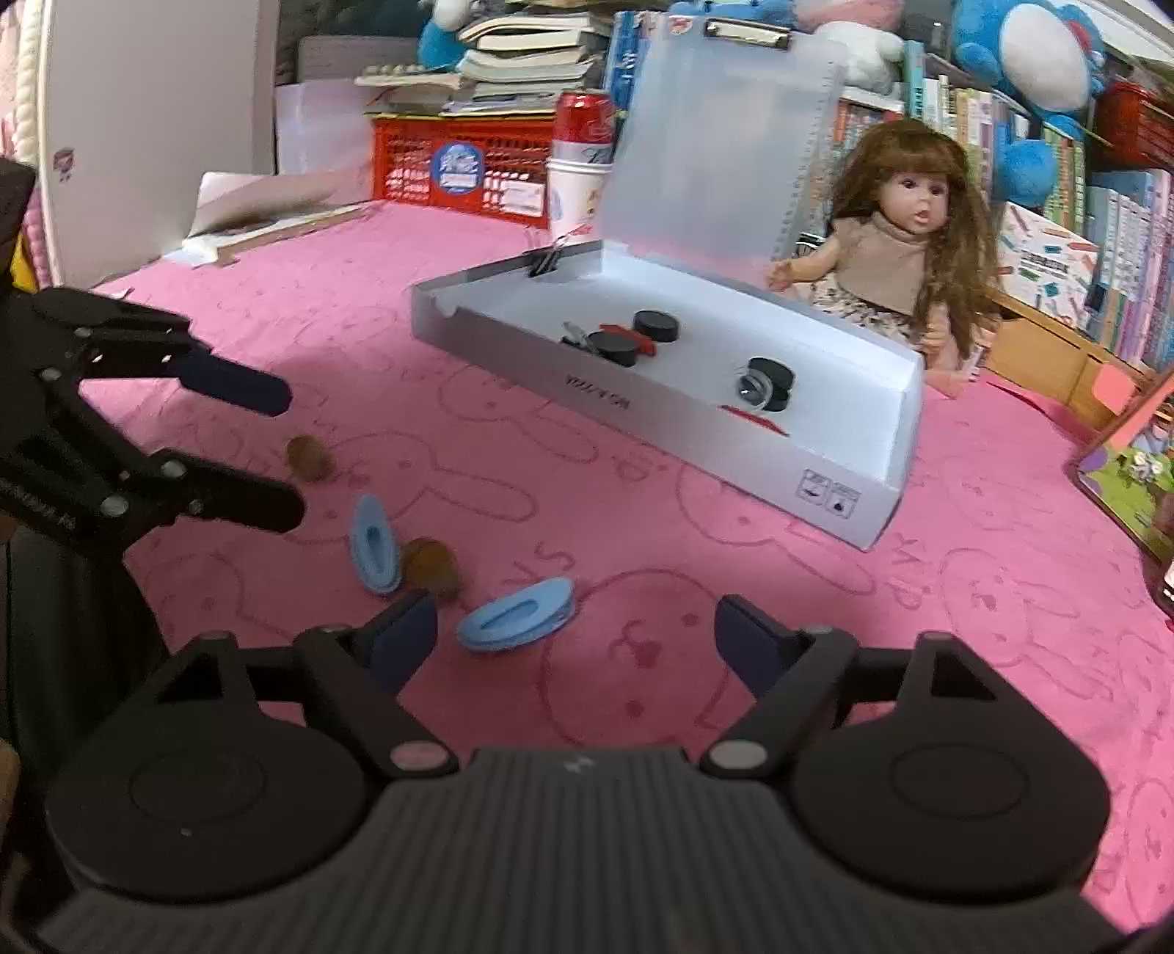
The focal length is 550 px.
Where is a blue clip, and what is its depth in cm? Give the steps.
Pixel: (516, 615)
Edges: (460, 642), (574, 596)
Size in pixels = sqrt((574 - 460)^2 + (642 - 596)^2) = 123 px
Actual size ≈ 3.9 cm
Depth = focal length * actual size / size in pixels = 550 * 3.9 / 123 = 17.4 cm
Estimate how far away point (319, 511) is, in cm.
20.7
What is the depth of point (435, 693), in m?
0.152
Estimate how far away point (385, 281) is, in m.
0.427
